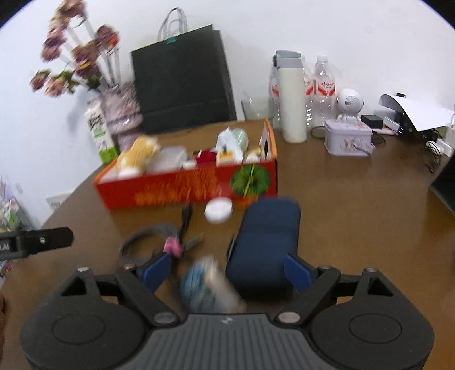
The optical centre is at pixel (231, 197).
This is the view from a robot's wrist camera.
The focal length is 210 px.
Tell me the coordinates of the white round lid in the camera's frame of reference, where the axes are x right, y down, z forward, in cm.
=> (-1.3, 0.8, 30.4)
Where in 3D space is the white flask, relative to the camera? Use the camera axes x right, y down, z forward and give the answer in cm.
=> (14.5, -24.3, 42.1)
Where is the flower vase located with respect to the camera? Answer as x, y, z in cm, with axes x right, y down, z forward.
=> (-30.1, -26.7, 51.2)
